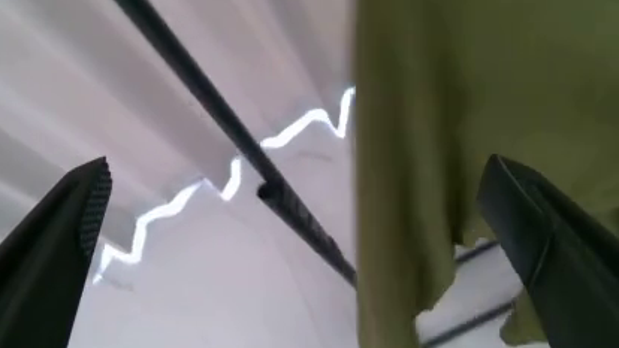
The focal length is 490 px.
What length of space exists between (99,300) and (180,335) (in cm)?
34.7

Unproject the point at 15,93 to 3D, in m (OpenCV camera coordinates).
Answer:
(-0.676, -0.187, 1.045)

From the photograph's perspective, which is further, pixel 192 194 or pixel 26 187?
pixel 192 194

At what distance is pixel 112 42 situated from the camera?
1079mm

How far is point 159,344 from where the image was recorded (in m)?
1.337

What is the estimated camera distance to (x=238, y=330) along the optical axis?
4.212 ft

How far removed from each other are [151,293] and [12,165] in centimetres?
55.3

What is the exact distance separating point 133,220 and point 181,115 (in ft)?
1.479

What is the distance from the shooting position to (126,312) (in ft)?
4.677

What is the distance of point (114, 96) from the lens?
3.633ft

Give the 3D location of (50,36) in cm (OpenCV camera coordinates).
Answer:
(-53.8, -28.6, 95.3)

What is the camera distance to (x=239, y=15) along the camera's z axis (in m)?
1.158

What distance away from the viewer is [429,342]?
1114mm

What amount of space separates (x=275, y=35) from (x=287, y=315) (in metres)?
0.719

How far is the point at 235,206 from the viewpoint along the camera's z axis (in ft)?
4.875

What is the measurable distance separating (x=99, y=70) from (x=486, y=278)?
1.005m

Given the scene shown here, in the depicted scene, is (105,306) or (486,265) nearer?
(486,265)

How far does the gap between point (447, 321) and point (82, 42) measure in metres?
1.027

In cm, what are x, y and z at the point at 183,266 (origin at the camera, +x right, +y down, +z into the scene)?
(-38.9, 28.7, 144.5)

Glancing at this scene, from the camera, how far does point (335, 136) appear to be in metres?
1.483
